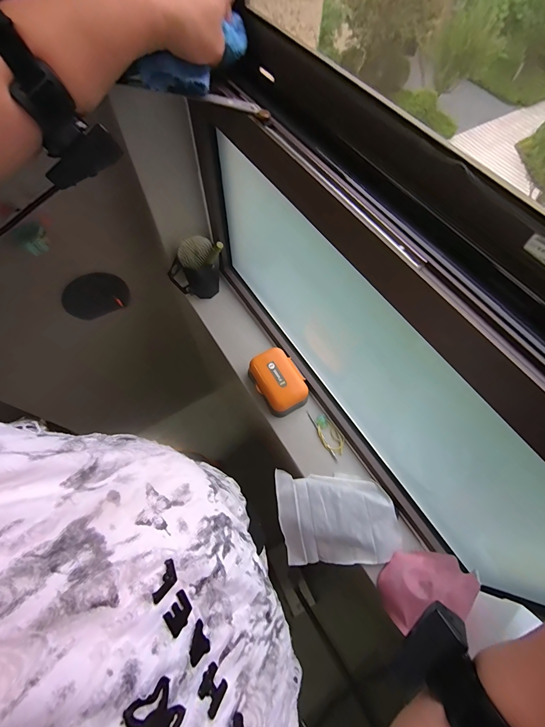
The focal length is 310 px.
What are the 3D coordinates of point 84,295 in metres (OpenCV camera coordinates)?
(-0.432, -0.157, 0.707)

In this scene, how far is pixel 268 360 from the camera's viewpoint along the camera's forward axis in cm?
59.1

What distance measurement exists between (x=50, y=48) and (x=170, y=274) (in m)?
0.410

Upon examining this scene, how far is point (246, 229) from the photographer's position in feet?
1.963

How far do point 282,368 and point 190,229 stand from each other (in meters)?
0.331

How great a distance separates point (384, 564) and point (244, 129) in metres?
0.720

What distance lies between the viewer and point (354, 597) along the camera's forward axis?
1114 mm

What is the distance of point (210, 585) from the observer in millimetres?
221

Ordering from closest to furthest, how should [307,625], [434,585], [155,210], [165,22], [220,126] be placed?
[165,22]
[434,585]
[220,126]
[155,210]
[307,625]

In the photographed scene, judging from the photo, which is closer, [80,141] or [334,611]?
[80,141]

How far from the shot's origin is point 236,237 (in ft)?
1.991

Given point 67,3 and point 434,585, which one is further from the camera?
point 434,585

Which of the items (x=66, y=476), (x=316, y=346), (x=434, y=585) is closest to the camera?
(x=66, y=476)

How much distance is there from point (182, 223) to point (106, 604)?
1.939 feet

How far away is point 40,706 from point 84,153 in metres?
0.369

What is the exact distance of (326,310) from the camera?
65.0cm

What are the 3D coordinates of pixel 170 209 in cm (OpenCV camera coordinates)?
(-18.5, -27.9, 55.6)

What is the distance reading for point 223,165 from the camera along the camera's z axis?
0.513m

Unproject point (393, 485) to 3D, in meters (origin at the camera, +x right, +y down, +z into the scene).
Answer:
(0.211, 0.212, 0.535)

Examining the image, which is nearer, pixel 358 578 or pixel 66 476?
pixel 66 476

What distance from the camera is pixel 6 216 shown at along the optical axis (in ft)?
1.581

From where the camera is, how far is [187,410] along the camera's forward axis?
1.562m

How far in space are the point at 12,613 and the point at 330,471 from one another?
1.589 feet
